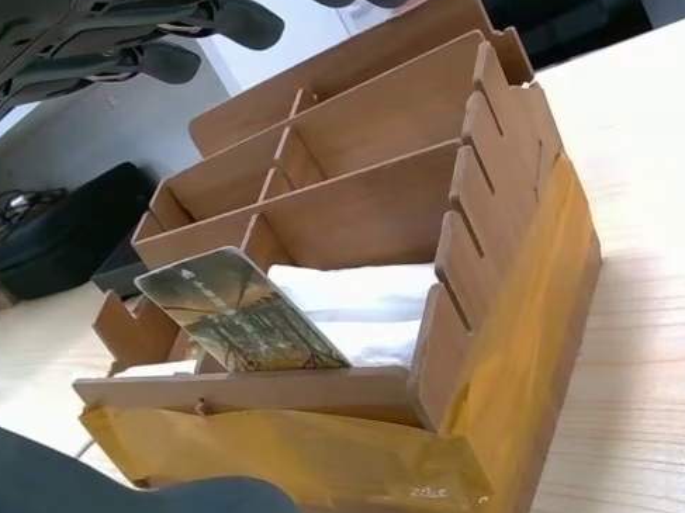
**Given the spot at (x=222, y=115) and the spot at (x=345, y=305), return the one farther from the camera. Answer in a sentence.**
Between the spot at (x=222, y=115) and the spot at (x=345, y=305), the one lying at greater depth is the spot at (x=222, y=115).

**I'd like the distance from the camera to the spot at (x=402, y=255). Measure in inches. Answer in a sentence.**
The camera depth at the spot at (x=402, y=255) is 9.5 inches.

**How far does the camera sit from the spot at (x=483, y=479) in inches? Answer in a sentence.**
The spot at (x=483, y=479) appears at a camera distance of 7.1 inches.

**Give the 3D distance separating the spot at (x=345, y=305) and the spot at (x=483, y=479). Measure in inches. Answer in a sentence.**
In the real scene, the spot at (x=345, y=305) and the spot at (x=483, y=479) are separated by 3.1 inches, point to point.

